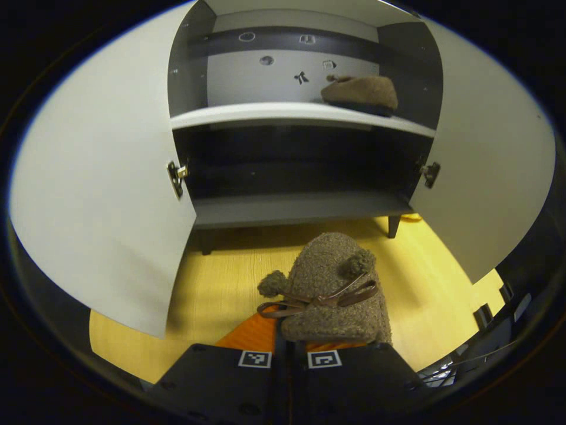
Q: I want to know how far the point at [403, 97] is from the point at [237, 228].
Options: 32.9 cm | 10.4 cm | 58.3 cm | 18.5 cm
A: 58.3 cm
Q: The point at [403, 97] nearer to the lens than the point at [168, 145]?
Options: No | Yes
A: No
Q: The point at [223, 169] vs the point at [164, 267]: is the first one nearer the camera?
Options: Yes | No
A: No
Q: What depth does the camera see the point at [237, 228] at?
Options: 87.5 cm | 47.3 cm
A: 47.3 cm
